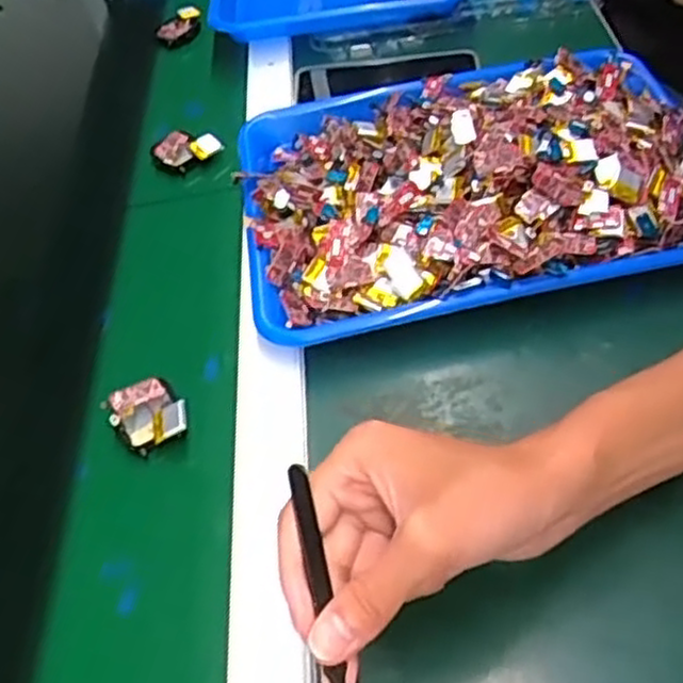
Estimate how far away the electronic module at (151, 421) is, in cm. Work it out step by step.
Edges: (118, 435), (184, 399)
Real size ≈ 4.5 cm
Apparent size = sqrt((184 - 118)^2 + (435 - 399)^2) = 75 px
Focal length ≈ 790 px
Distance from the camera = focal length * real size / apparent size = 790 * 4.5 / 75 = 47.4 cm
